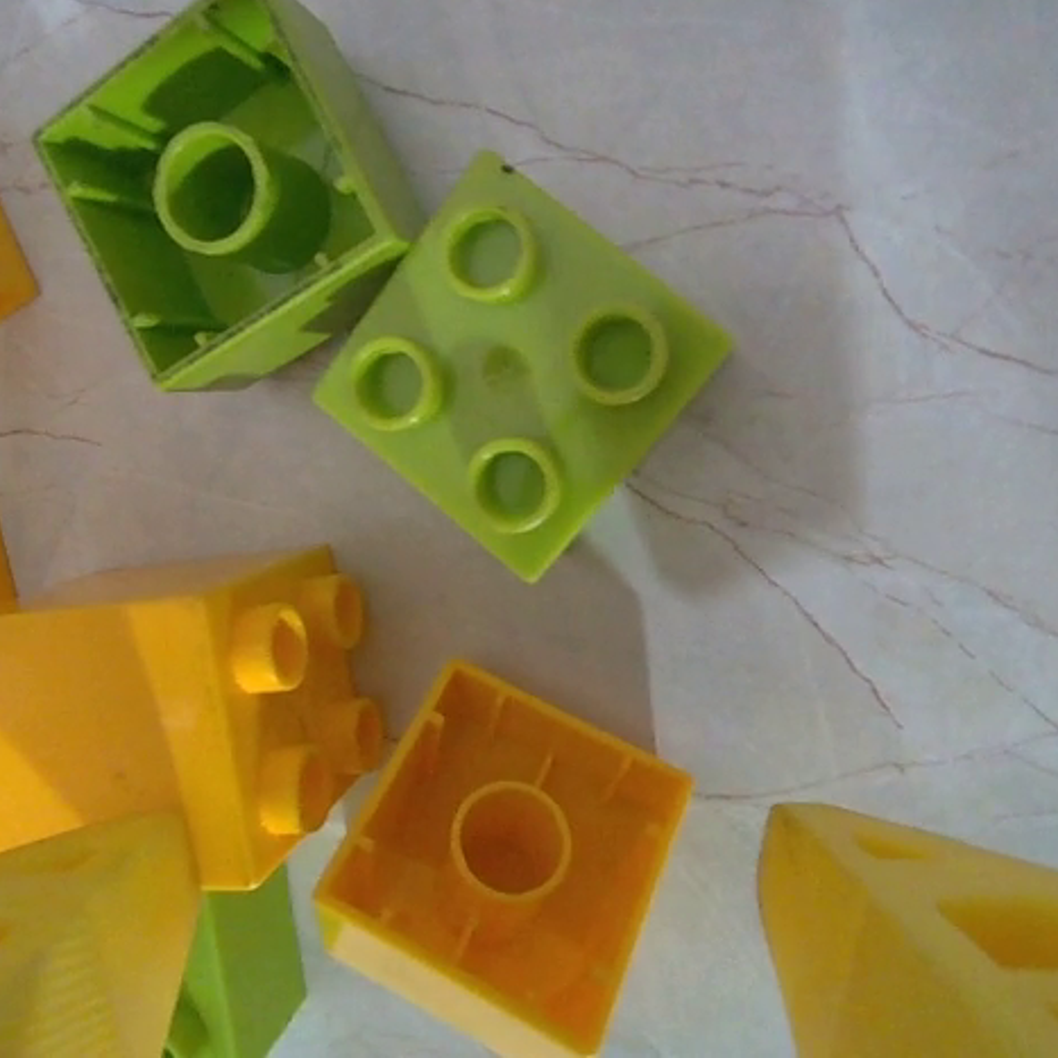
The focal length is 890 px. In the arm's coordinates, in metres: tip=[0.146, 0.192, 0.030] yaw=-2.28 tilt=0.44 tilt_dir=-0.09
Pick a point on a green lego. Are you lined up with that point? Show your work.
Green lego: pixel (245, 988)
Where the gripper would land: (483, 833)
Gap right in the picture ≈ -0.033 m
Gap up in the picture ≈ -0.027 m
Picture right, in the arm's axes = (cos(yaw), sin(yaw)) = (cos(-2.28), sin(-2.28)) = (-0.651, -0.759)
Picture up, in the arm's axes = (-sin(yaw), cos(yaw)) = (0.759, -0.651)
Move = gap right × picture right + gap up × picture up = -0.033 × (-0.651, -0.759) + (-0.027) × (0.759, -0.651) = (0.001, 0.043) m
Goal = tip + move = (0.146, 0.192) + (0.001, 0.043) = (0.147, 0.235) m
Distance to move = √(0.001² + 0.043²) = 0.043 m
Lined up (within 0.02 m)? 0.043 ≥ 0.02, so no
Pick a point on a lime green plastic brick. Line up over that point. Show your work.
Lime green plastic brick: pixel (522, 361)
Where the gripper would land: (483, 833)
Gap right in the picture ≈ 0.007 m
Gap up in the picture ≈ 0.051 m
Picture right, in the arm's axes = (cos(yaw), sin(yaw)) = (cos(-2.28), sin(-2.28)) = (-0.651, -0.759)
Picture up, in the arm's axes = (-sin(yaw), cos(yaw)) = (0.759, -0.651)
Move = gap right × picture right + gap up × picture up = 0.007 × (-0.651, -0.759) + 0.051 × (0.759, -0.651) = (0.034, -0.039) m
Goal = tip + move = (0.146, 0.192) + (0.034, -0.039) = (0.180, 0.153) m
Distance to move = √(0.034² + (-0.039)²) = 0.052 m
Already lined up (within 0.02 m)? 0.052 ≥ 0.02, so no
